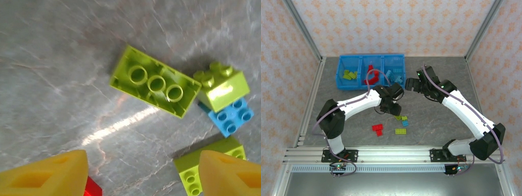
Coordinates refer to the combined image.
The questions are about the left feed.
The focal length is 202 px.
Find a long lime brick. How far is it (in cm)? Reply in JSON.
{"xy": [154, 82], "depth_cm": 15.4}
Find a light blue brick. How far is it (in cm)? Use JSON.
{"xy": [230, 116], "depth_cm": 16.8}
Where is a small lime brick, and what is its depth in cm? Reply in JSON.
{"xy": [222, 86], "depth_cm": 14.6}
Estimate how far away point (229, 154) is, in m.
0.18
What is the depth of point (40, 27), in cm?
14.6
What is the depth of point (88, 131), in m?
0.17
